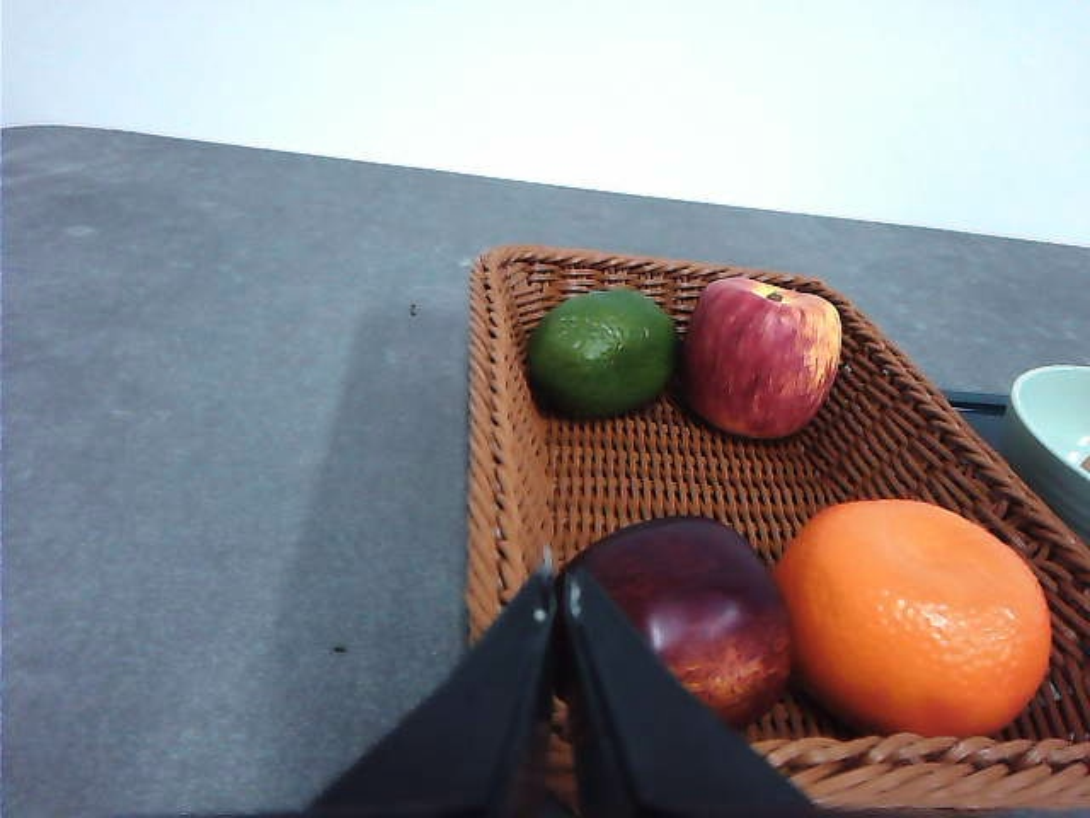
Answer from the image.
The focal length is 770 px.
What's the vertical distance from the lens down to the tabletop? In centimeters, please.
21.0
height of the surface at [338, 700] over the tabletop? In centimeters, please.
0.0
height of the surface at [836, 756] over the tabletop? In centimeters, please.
6.2
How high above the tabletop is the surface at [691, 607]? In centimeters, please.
6.8
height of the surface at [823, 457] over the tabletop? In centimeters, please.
1.7
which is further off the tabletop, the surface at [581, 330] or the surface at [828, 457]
surface at [581, 330]
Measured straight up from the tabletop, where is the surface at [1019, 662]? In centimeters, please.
6.3
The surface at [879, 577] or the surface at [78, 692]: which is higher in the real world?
surface at [879, 577]
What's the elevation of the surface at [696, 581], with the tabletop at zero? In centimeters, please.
7.0
